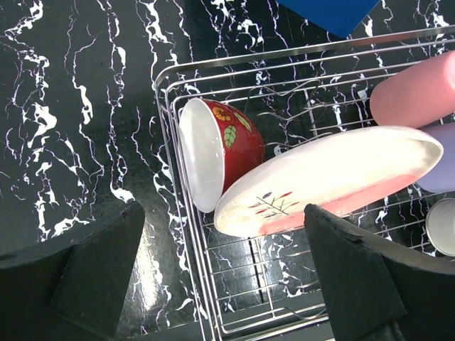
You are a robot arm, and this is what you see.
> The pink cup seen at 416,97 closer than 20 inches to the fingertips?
yes
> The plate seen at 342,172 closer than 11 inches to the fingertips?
yes
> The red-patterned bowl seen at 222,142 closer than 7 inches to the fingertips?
yes
